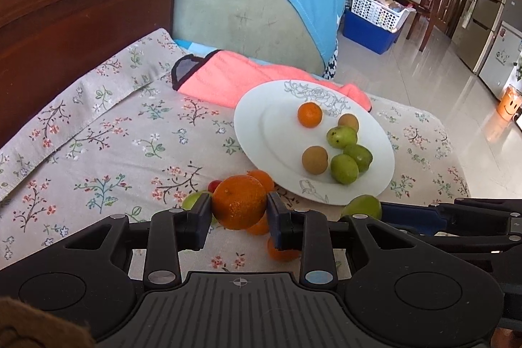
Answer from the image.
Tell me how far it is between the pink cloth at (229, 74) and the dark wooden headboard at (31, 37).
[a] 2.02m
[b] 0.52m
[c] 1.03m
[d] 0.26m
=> [d]
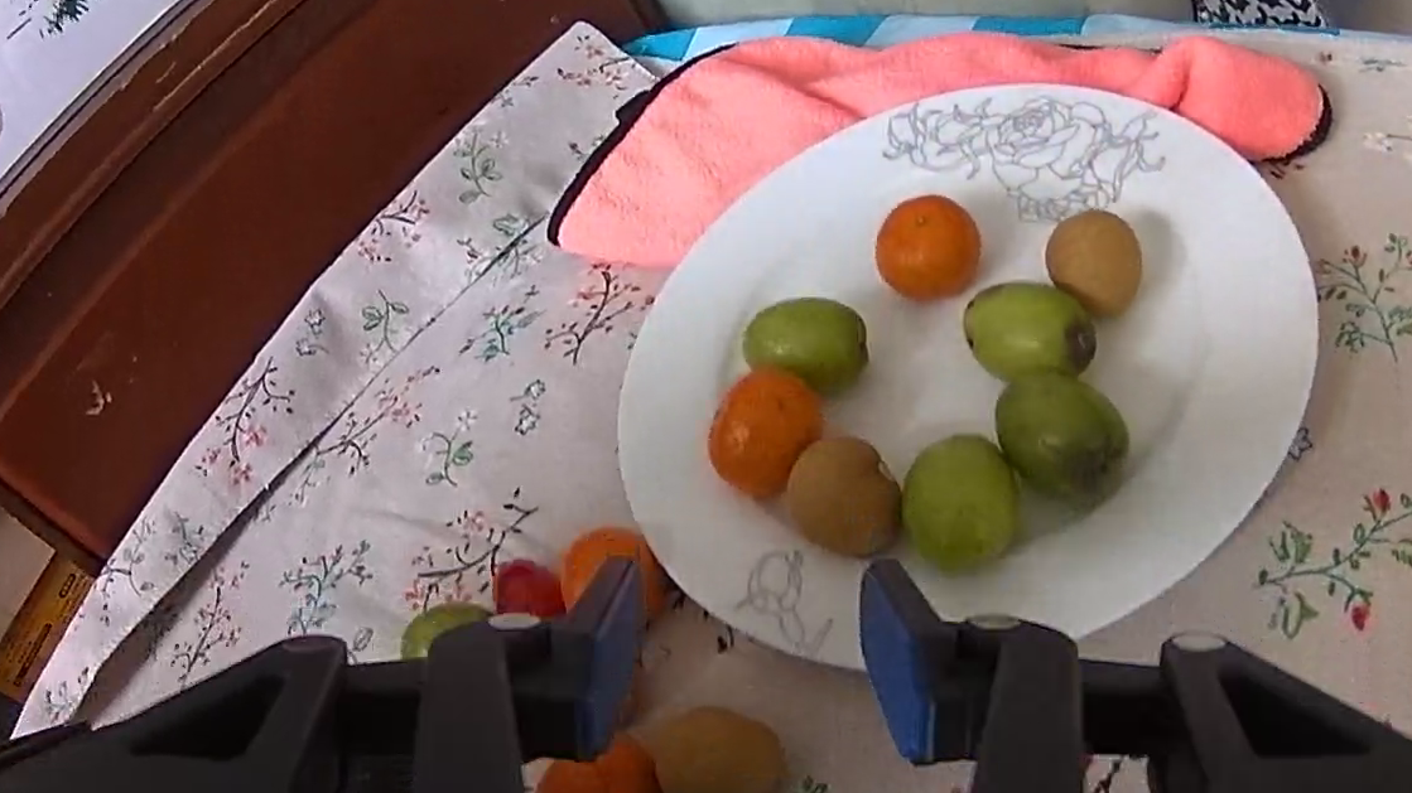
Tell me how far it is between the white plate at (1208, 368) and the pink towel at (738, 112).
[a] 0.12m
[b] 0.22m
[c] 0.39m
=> [b]
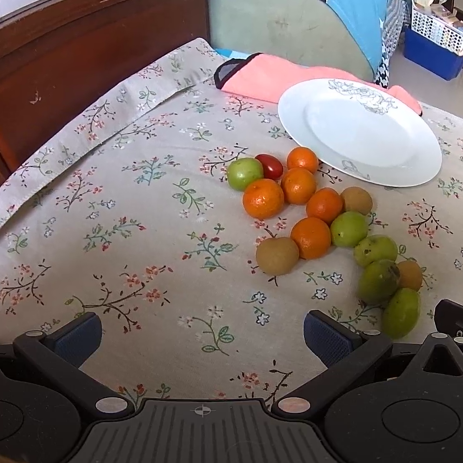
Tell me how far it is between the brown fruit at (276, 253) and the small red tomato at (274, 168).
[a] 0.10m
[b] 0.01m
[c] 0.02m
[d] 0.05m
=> [a]
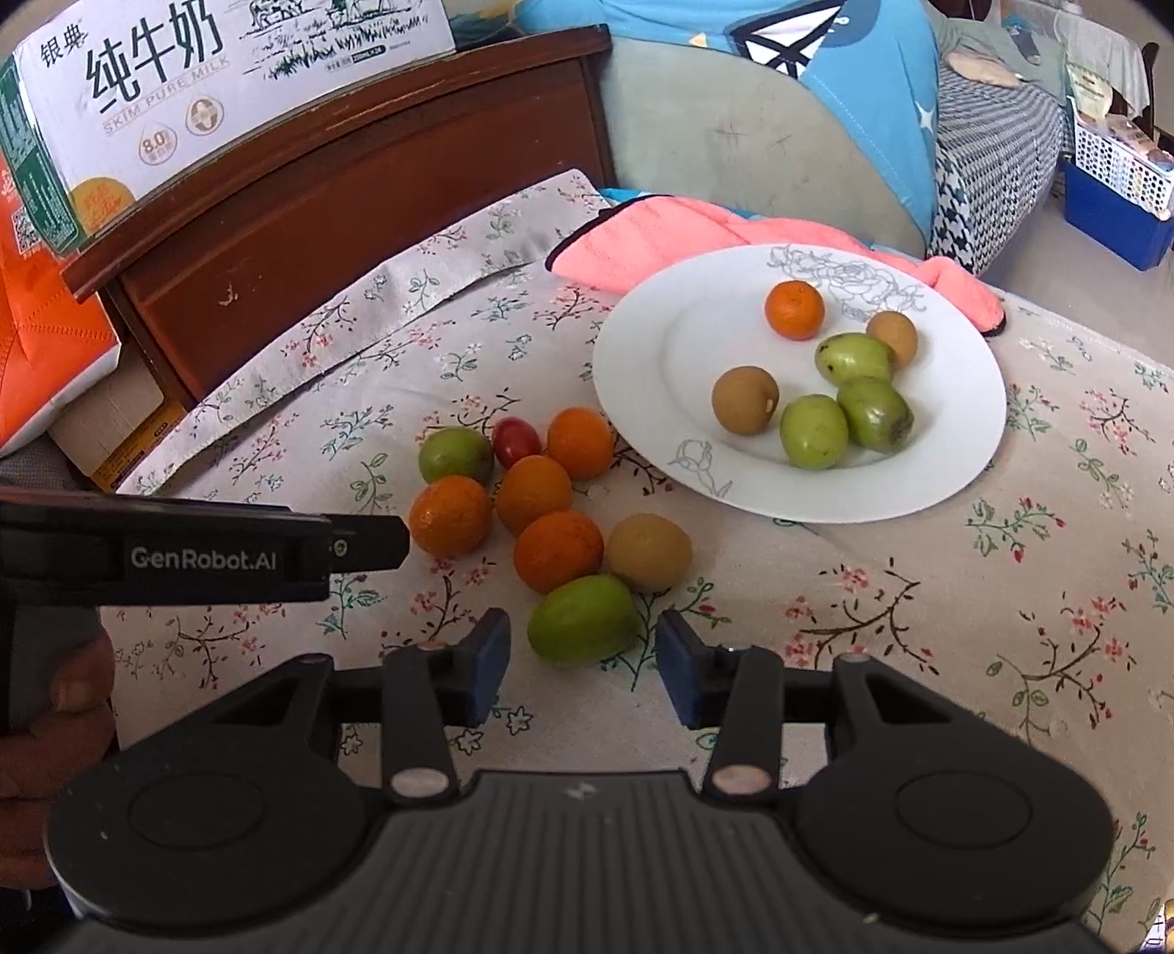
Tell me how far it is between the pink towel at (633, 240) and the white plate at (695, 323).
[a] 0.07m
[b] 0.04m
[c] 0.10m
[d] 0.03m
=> [c]
